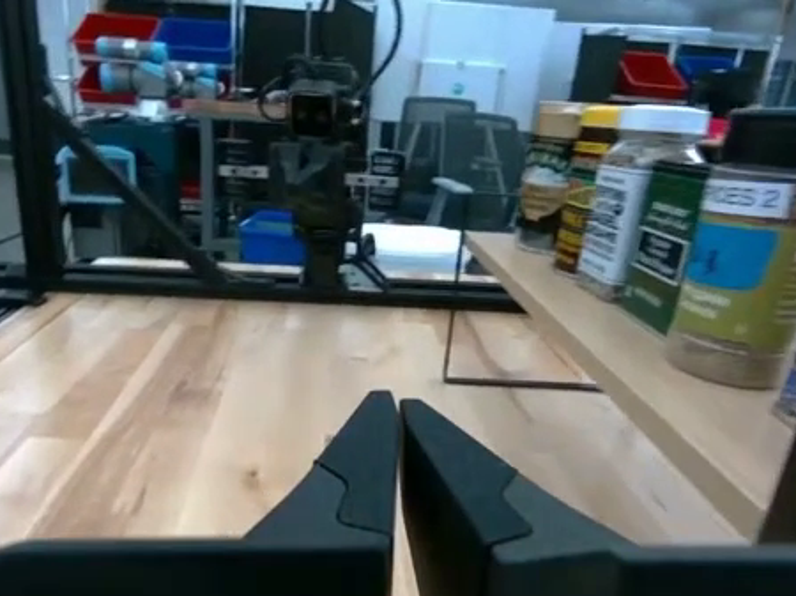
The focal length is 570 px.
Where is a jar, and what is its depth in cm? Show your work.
Location: (662, 129)
Endpoints: (596, 294), (675, 107)
Apparent size = sqrt((675 - 596)**2 + (294 - 107)**2) = 203 px
Actual size ~ 10.8 cm
Distance = focal length * actual size / apparent size = 570 * 10.8 / 203 = 30.3 cm
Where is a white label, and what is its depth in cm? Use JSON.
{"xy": [740, 197], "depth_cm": 21.0}
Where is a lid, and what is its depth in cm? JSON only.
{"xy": [784, 138], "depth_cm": 20.0}
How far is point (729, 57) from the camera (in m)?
3.686
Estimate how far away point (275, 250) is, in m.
2.156
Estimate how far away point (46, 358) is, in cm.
55.5
